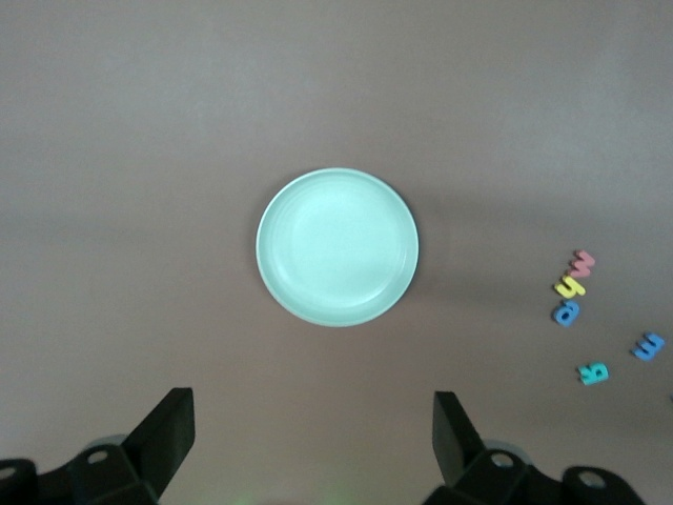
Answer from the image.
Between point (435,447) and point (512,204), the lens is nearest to point (435,447).
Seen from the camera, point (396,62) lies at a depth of 47 centimeters.
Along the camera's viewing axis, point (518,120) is 48 centimeters out.
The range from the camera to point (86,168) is 51 centimeters.
